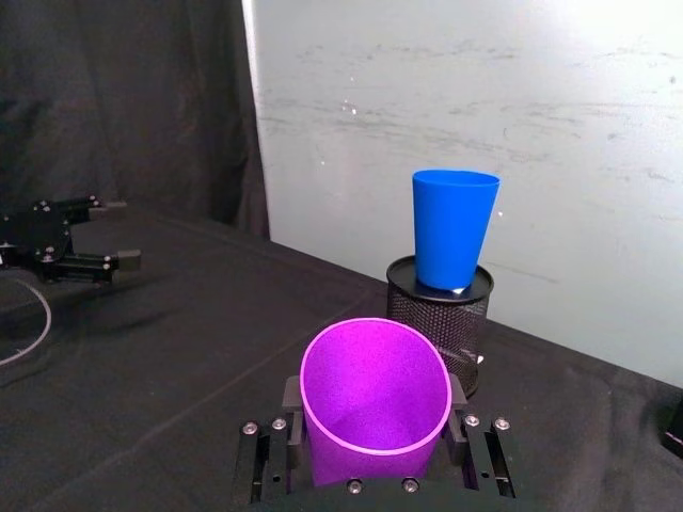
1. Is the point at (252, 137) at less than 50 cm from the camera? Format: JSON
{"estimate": false}
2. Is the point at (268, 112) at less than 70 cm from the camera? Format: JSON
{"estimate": false}
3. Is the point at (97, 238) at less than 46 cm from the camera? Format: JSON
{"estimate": false}
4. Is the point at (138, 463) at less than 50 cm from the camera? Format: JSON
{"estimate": true}
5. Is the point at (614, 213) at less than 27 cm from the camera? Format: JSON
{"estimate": false}
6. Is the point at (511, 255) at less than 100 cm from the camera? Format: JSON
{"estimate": true}
